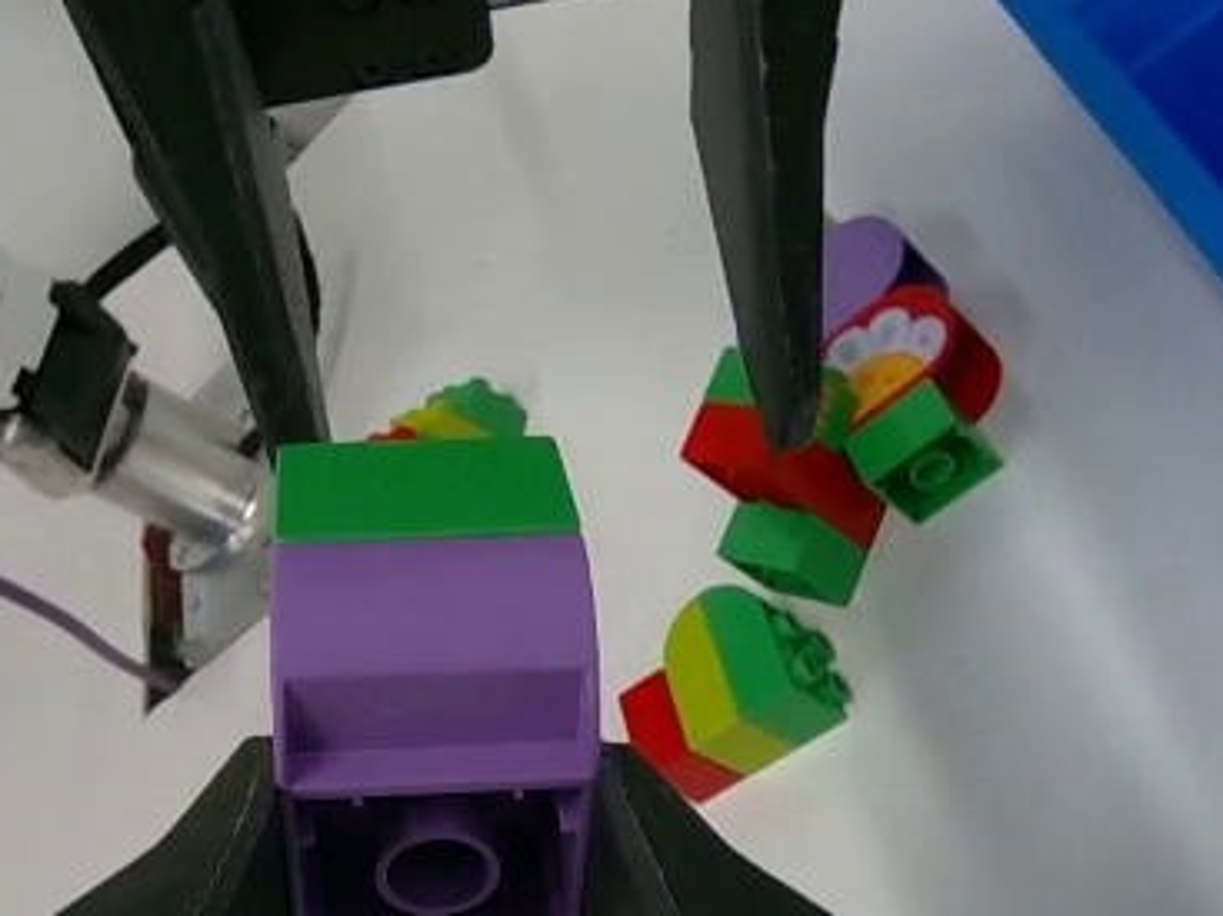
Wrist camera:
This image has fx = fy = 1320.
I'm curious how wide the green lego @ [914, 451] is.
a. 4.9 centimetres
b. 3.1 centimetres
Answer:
b. 3.1 centimetres
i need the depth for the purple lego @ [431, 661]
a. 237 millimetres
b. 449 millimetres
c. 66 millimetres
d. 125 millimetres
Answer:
d. 125 millimetres
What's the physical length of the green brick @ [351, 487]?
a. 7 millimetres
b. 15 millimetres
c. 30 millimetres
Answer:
c. 30 millimetres
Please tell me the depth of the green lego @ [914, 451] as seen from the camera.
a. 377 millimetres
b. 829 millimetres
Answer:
a. 377 millimetres
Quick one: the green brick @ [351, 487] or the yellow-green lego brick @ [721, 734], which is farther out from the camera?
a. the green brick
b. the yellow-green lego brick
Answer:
b. the yellow-green lego brick
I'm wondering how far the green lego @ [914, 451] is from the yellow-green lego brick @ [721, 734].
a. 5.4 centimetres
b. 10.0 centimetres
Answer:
b. 10.0 centimetres
